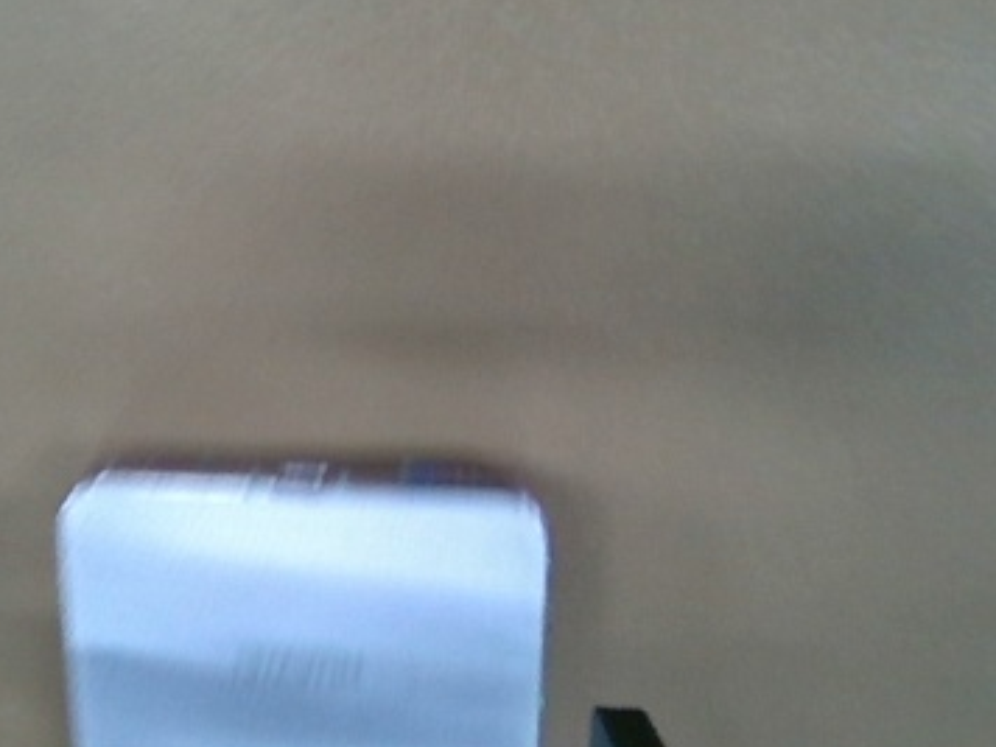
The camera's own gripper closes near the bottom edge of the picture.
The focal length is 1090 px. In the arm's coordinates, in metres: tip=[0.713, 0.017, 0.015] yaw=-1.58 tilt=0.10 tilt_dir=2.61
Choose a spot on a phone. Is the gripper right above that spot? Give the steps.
Phone: at (306, 642)
Spot straight below the gripper: (288, 705)
Error right in the picture ≈ 0.004 m
Error up in the picture ≈ 0.011 m
Picture right, in the arm's axes = (cos(yaw), sin(yaw)) = (cos(-1.58), sin(-1.58)) = (-0.009, -1.000)
Picture up, in the arm's axes = (-sin(yaw), cos(yaw)) = (1.000, -0.009)
Move = error right × picture right + error up × picture up = 0.004 × (-0.009, -1.000) + 0.011 × (1.000, -0.009) = (0.011, -0.004) m
Goal = tip + move = (0.713, 0.017) + (0.011, -0.004) = (0.724, 0.013) m
Length of the move = √(0.011² + (-0.004)²) = 0.012 m
Lined up (within 0.02 m)? 0.012 < 0.02, so yes
